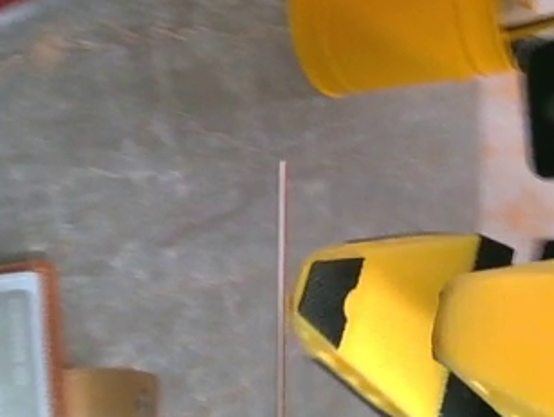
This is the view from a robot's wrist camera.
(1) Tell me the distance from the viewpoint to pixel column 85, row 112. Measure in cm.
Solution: I'd estimate 27.2 cm.
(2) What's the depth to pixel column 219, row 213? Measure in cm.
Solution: Around 34.3 cm.
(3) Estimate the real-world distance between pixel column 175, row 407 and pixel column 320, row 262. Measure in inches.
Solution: approx 6.7 in
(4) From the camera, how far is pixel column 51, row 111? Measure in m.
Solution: The depth is 0.257 m.
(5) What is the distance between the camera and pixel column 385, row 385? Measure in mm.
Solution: The depth is 180 mm.
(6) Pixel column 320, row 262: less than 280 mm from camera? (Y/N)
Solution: Y
